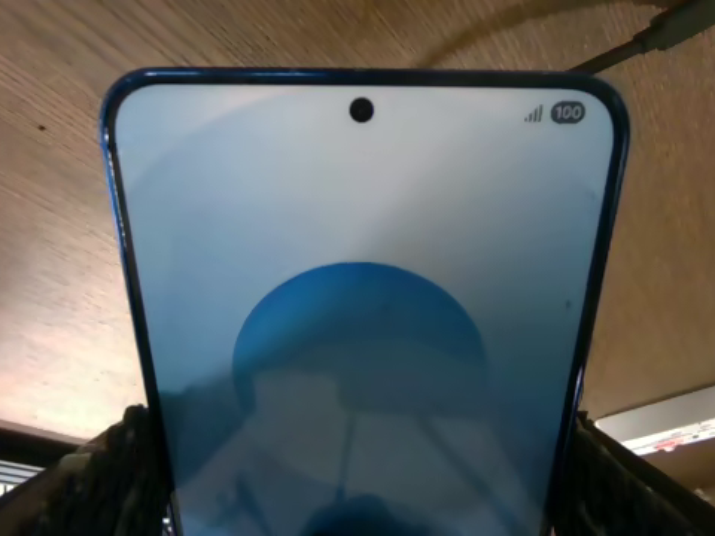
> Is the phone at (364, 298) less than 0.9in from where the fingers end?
No
